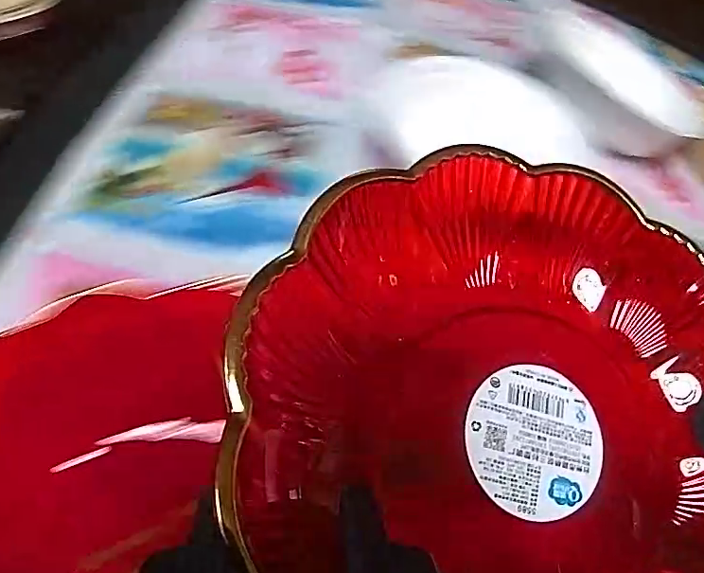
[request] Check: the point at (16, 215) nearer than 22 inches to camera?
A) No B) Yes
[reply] B)
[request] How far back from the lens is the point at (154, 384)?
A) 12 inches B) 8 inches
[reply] B)
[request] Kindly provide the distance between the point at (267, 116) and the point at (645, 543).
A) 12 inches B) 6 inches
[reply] A)
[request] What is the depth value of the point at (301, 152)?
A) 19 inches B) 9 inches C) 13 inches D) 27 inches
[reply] C)
